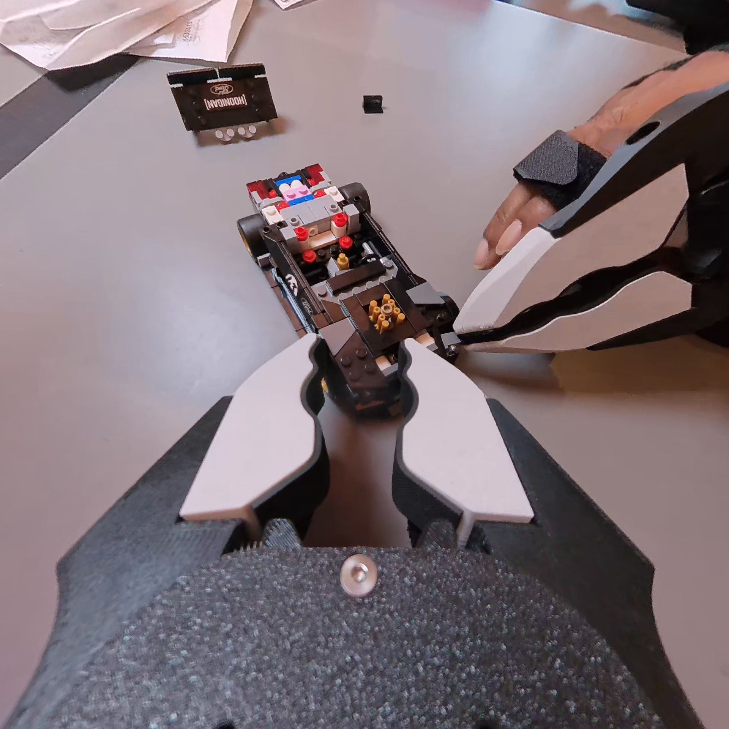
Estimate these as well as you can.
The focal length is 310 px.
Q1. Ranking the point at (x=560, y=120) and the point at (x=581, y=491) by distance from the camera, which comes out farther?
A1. the point at (x=560, y=120)

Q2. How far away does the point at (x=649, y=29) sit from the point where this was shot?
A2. 481 millimeters

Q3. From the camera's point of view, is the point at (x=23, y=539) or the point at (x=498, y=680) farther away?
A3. the point at (x=23, y=539)

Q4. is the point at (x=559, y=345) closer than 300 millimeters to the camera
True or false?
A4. true

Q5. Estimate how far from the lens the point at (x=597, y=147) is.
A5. 125 millimeters

